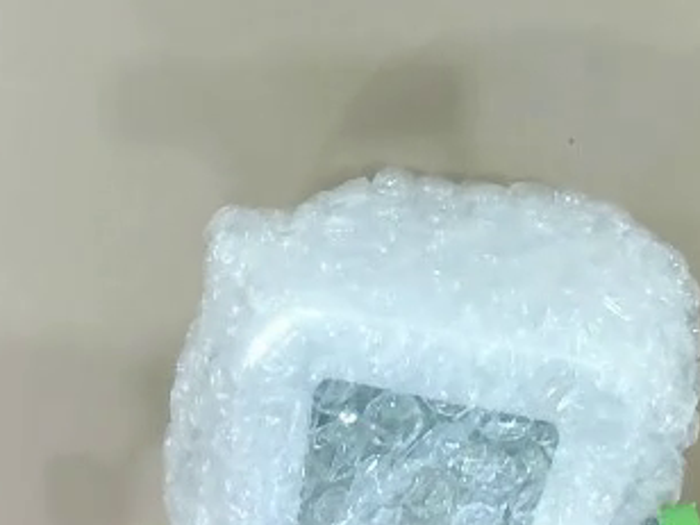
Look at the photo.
[INFO] shallower of the surface at 489,282 and the surface at 160,426: the surface at 489,282
[INFO] camera depth of the surface at 478,42: 183 mm
[INFO] the surface at 664,219 camera depth: 190 mm
[INFO] the surface at 412,7 or the surface at 203,478 farther away: the surface at 412,7
[INFO] the surface at 667,489 camera range: 129 mm
